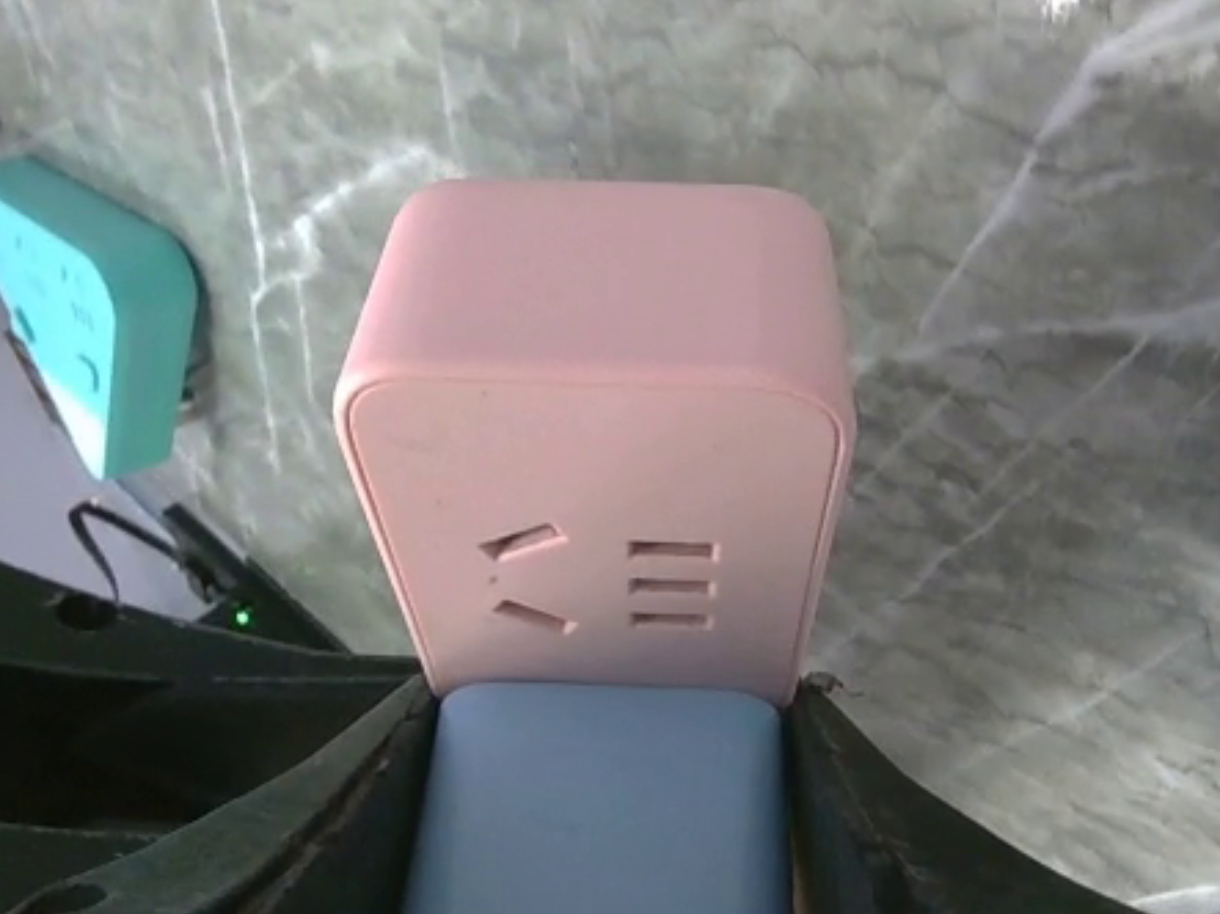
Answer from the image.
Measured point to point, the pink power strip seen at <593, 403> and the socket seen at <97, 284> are 342 mm apart.
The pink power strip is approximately 44 mm in width.
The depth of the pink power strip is 88 mm.
